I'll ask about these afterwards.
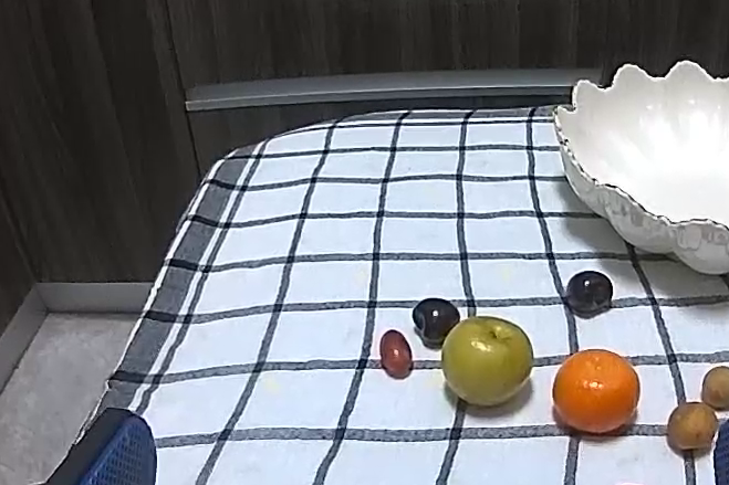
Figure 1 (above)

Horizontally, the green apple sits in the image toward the right.
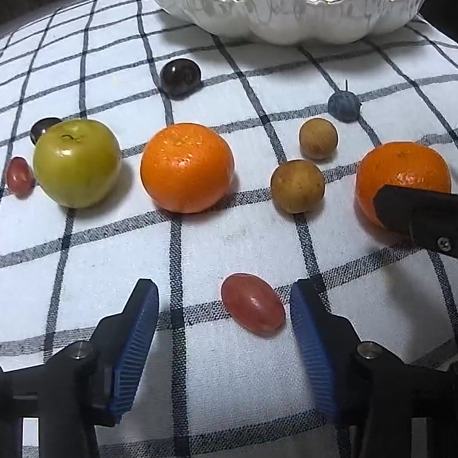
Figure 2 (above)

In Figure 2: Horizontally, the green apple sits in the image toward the left.
